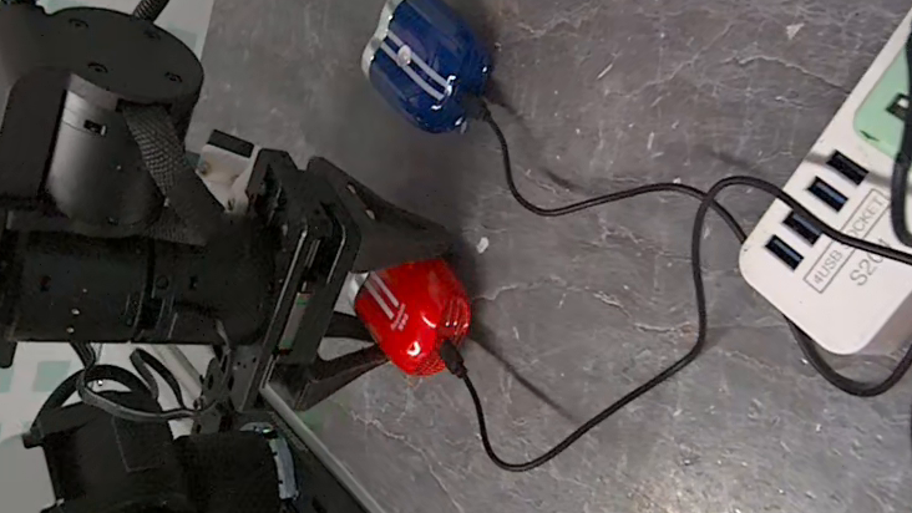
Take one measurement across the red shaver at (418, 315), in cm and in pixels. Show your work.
True size ≈ 5.1 cm
Edge pixels: (377, 343), (463, 286)
Size in the image = √((463 - 377)² + (343 - 286)²) = 103 px
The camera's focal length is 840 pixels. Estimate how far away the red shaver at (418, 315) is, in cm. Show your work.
Distance = focal length · true size / size in the image = 840 · 5.1 / 103 = 41.6 cm
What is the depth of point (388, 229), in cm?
37.8
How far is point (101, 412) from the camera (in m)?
0.46
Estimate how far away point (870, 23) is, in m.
0.29
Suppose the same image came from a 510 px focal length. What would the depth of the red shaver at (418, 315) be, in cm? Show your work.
Distance = focal length · true size / size in the image = 510 · 5.1 / 103 = 25.3 cm
